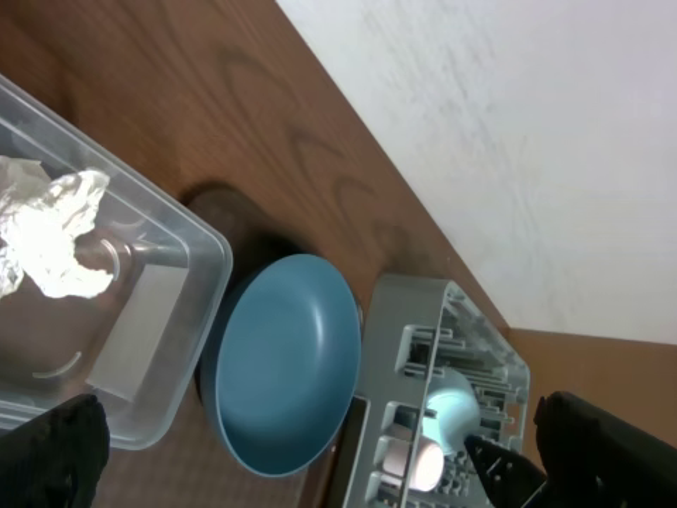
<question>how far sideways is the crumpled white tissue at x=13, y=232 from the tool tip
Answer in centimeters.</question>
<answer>Roughly 14.8 centimeters to the left.</answer>
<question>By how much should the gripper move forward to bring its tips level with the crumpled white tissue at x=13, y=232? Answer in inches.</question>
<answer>Around 5.2 inches to go.</answer>
